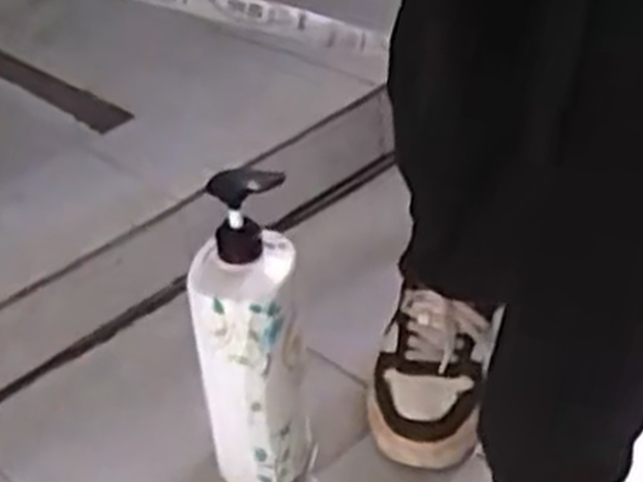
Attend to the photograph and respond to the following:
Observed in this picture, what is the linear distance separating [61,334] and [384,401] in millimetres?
332

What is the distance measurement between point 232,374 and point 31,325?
0.963 feet

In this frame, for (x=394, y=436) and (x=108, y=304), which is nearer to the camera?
(x=394, y=436)

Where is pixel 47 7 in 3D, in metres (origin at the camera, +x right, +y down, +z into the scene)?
(-0.374, -0.314, 1.440)

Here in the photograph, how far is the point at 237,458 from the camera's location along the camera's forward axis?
2.731ft

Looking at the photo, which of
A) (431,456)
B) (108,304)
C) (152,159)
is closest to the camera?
(431,456)

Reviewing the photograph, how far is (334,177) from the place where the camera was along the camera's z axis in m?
1.207

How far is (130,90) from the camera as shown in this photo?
125.5cm

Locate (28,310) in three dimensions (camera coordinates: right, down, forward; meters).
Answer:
(-0.279, 0.066, 0.978)

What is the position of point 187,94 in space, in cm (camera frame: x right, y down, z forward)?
(-15.9, -17.1, 124.7)

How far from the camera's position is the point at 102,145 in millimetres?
1222

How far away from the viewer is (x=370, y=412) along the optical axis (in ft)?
3.013

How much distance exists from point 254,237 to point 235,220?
0.084ft

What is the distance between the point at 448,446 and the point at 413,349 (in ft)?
0.320

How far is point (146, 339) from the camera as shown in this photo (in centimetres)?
102.3

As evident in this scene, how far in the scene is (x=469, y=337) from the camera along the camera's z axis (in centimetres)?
91.2

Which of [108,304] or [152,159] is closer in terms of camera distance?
[108,304]

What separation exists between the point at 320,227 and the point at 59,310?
32.4 cm

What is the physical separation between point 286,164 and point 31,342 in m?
0.369

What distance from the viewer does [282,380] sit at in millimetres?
802

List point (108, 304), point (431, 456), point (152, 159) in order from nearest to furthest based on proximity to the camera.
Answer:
point (431, 456) → point (108, 304) → point (152, 159)

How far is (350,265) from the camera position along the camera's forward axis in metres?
1.181
